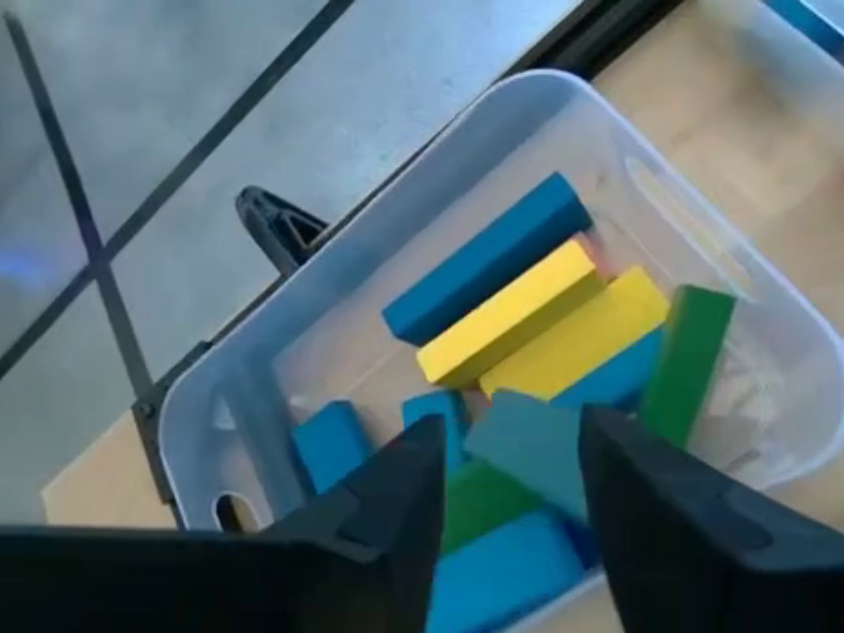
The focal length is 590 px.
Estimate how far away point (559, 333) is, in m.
0.222
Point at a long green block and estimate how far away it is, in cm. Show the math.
Position in the image: (697, 317)
Opposite edges: (659, 357), (711, 373)
Size in the image = sqrt((711 - 659)**2 + (373 - 357)**2) = 54 px
True size ~ 1.6 cm
Distance = focal length * true size / size in the image = 590 * 1.6 / 54 = 17.5 cm
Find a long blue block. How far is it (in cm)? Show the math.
Position in the image: (330, 437)
Opposite edges: (301, 459), (363, 429)
Size in the image = sqrt((363 - 301)**2 + (459 - 429)**2) = 69 px
True size ~ 3.2 cm
Distance = focal length * true size / size in the image = 590 * 3.2 / 69 = 27.4 cm
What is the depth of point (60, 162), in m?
2.020
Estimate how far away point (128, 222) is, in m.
1.777
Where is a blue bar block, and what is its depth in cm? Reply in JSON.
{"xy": [612, 384], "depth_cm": 20.1}
